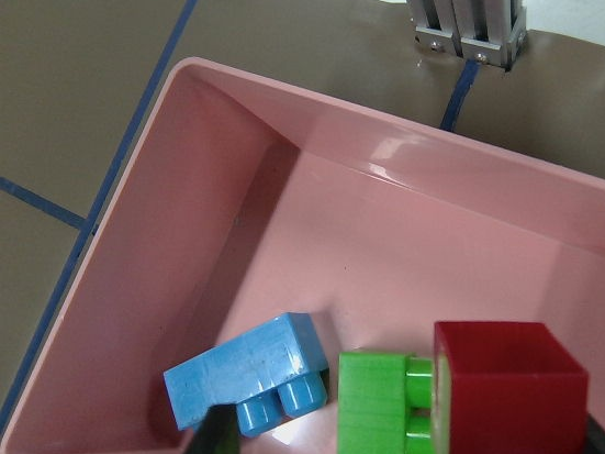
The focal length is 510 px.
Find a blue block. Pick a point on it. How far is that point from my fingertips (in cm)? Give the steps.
Where the fingertips would meet: pixel (391, 412), depth ≈ 16.0 cm
Blue block: pixel (265, 372), depth ≈ 30.1 cm
Ahead = object depth - fingertip depth = 30.1 - 16.0 = 14.1 cm
Right of the fingertips ≈ -6.4 cm
Down from the fingertips ≈ 2.7 cm
Distance = √(ahead² + right² + down²) = √(14.1² + (-6.4)² + 2.7²) = 15.7 cm
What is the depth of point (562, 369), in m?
0.130
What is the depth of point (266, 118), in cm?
31.7
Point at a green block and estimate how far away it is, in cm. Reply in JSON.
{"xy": [384, 440], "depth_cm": 27.1}
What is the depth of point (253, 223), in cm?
35.9
